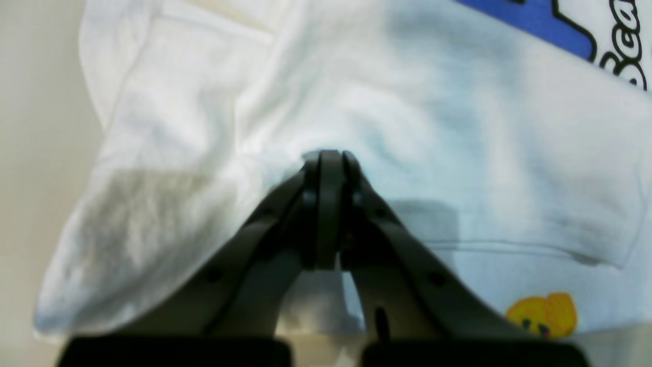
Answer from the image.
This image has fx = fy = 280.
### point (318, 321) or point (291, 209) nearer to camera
point (291, 209)

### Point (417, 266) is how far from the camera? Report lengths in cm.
approximately 6.6 cm

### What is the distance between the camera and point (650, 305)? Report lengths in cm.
approximately 14.2 cm

